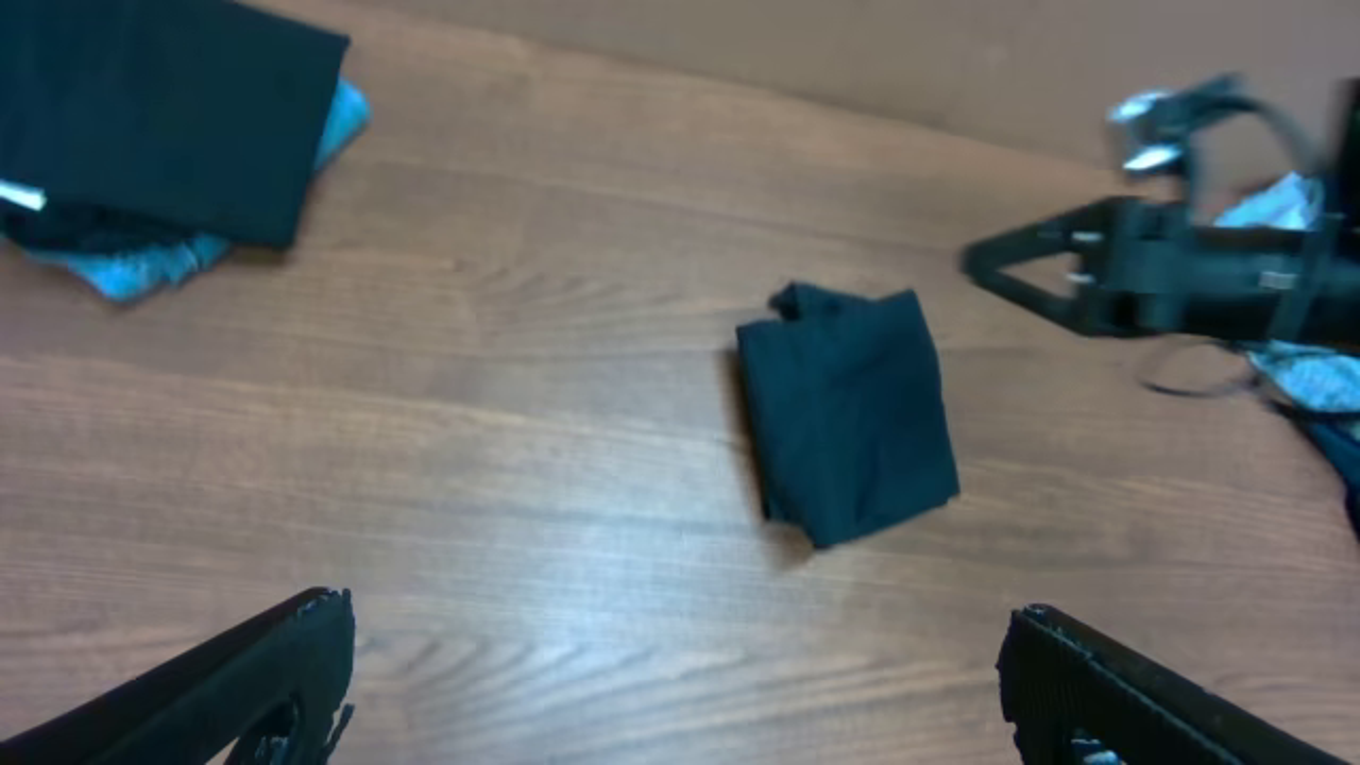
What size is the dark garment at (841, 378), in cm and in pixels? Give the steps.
True size ≈ 20.0 cm
Endpoints: (827, 291), (867, 534)
Apparent size = √((867 − 827)² + (534 − 291)²) = 246 px
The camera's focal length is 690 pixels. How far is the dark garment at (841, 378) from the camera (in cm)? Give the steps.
Distance = focal length × true size / apparent size = 690 × 20.0 / 246 = 56.1 cm
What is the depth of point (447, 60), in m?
0.620
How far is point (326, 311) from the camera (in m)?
0.507
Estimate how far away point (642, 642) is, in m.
0.475
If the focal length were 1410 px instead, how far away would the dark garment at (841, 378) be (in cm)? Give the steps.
Distance = focal length × true size / apparent size = 1410 × 20.0 / 246 = 114.6 cm
